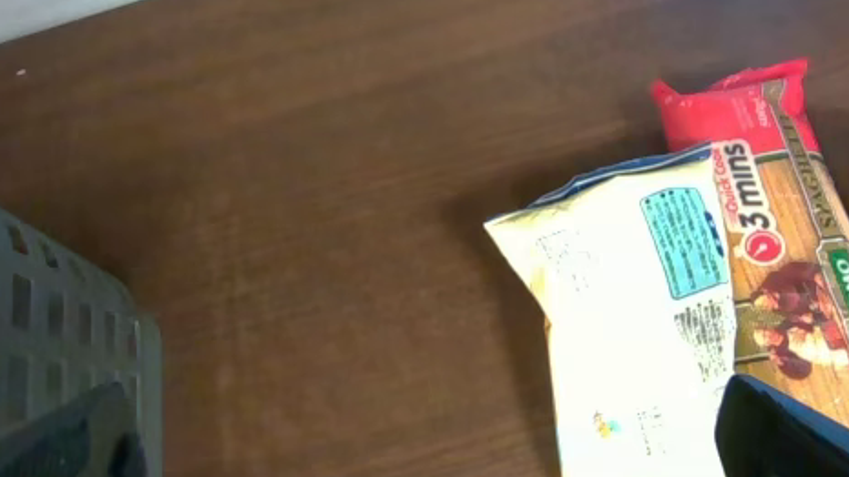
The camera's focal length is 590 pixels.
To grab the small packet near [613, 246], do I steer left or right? Right.
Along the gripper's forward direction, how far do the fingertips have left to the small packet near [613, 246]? About 21.1 centimeters.
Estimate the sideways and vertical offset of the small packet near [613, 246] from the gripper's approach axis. 10.1 centimeters to the right; 9.2 centimeters down.
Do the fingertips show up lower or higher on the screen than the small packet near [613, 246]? Lower.
